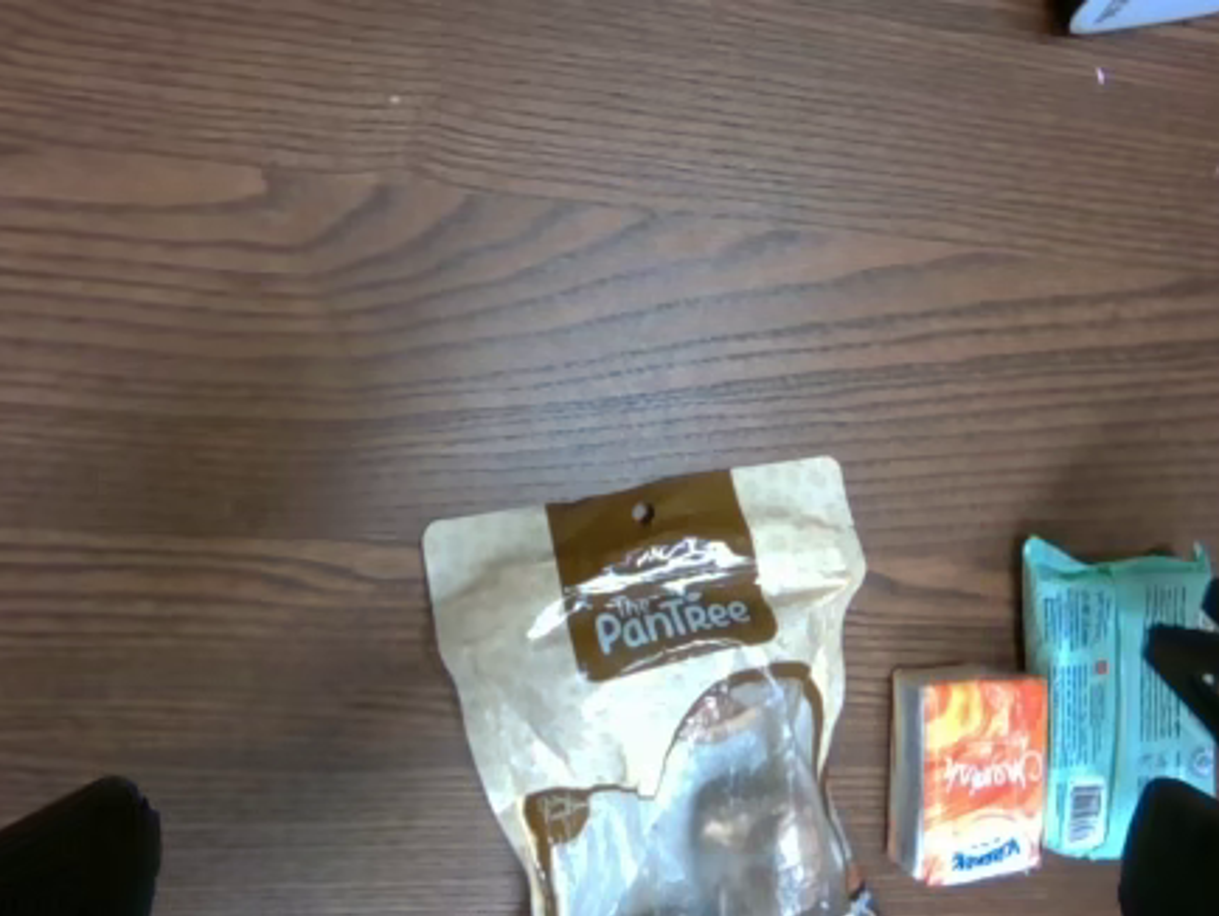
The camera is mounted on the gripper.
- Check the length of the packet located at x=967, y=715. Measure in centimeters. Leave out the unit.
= 7.9
